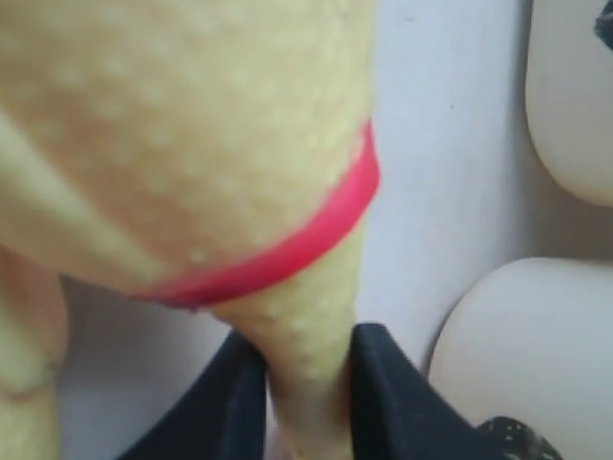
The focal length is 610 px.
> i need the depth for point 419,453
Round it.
I'd say 0.07 m.
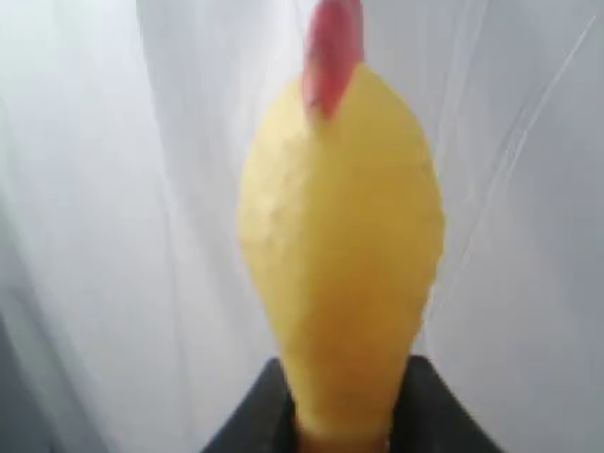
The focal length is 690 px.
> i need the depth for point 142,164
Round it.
I'd say 0.77 m.
